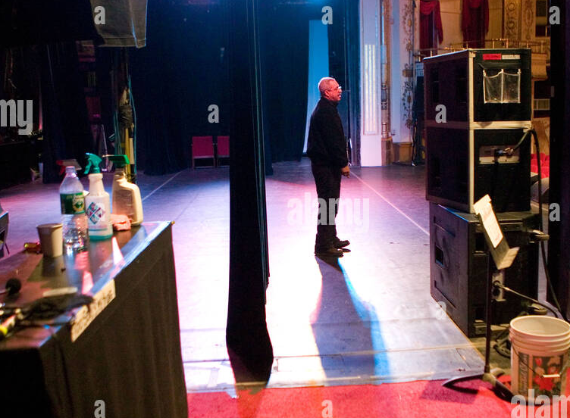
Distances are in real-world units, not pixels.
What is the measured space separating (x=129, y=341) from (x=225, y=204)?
7355 mm

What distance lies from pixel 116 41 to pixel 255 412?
74.7 inches

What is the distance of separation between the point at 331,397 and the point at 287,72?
11608 mm

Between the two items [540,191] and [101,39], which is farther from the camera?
[540,191]

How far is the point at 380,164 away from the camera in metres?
13.6

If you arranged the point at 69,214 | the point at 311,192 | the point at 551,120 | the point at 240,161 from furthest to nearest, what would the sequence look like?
1. the point at 311,192
2. the point at 551,120
3. the point at 240,161
4. the point at 69,214

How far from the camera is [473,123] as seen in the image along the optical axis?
3.87m

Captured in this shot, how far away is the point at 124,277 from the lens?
1.96 metres

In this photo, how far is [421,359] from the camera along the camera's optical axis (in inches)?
144

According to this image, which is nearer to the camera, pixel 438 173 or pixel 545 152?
pixel 438 173

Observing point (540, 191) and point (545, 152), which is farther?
point (545, 152)

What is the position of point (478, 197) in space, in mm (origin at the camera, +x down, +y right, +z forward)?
(-77, 1271, 3949)

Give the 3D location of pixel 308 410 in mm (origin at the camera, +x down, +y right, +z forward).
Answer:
(1050, 120, 3129)

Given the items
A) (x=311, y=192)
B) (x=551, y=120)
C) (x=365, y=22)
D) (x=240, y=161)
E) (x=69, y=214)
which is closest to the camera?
(x=69, y=214)

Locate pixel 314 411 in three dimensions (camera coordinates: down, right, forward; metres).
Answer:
(1.05, 0.15, 3.10)

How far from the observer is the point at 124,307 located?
6.31ft

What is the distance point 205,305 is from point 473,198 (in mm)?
2218

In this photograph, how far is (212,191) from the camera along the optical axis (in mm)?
10521

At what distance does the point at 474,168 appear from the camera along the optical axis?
3.92 meters

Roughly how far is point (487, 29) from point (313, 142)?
1080 cm

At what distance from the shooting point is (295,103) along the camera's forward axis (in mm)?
14325

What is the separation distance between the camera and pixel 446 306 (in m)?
4.40

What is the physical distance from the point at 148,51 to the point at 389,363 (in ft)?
35.0
